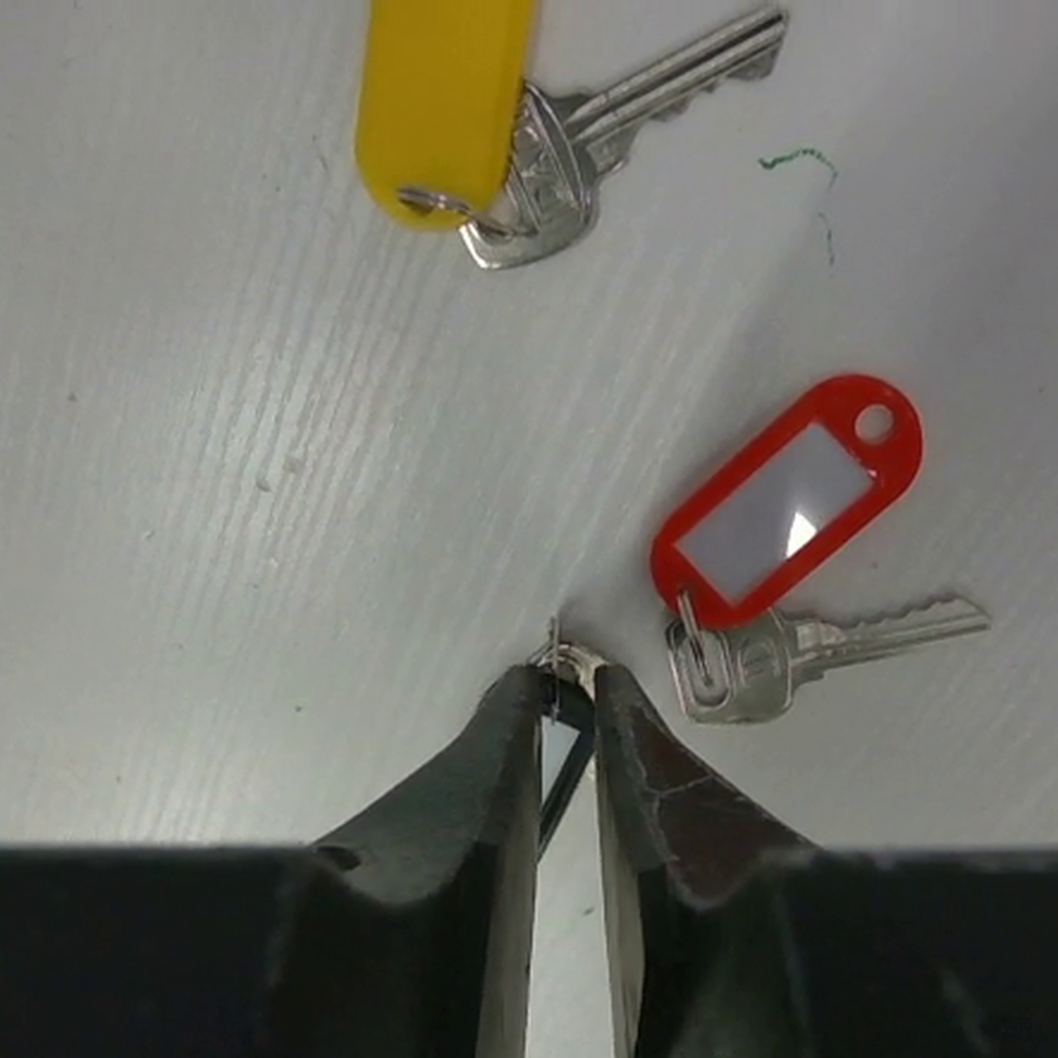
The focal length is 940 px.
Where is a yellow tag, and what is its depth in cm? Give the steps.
Pixel: (440, 96)
Opposite edges: (362, 100), (514, 119)
Apparent span = √((514 - 362)² + (119 - 100)²) = 153 px
Actual span ≈ 2.2 cm
Distance = focal length · actual span / apparent span = 940 · 2.2 / 153 = 13.5 cm
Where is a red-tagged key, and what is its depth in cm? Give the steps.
Pixel: (837, 459)
Opposite edges: (670, 603), (904, 399)
Apparent span = √((904 - 670)² + (603 - 399)²) = 310 px
Actual span ≈ 4.8 cm
Distance = focal length · actual span / apparent span = 940 · 4.8 / 310 = 14.6 cm
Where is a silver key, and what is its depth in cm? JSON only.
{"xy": [763, 657], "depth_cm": 15.7}
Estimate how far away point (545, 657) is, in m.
0.16
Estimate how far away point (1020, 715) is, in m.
0.16
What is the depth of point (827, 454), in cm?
14.4
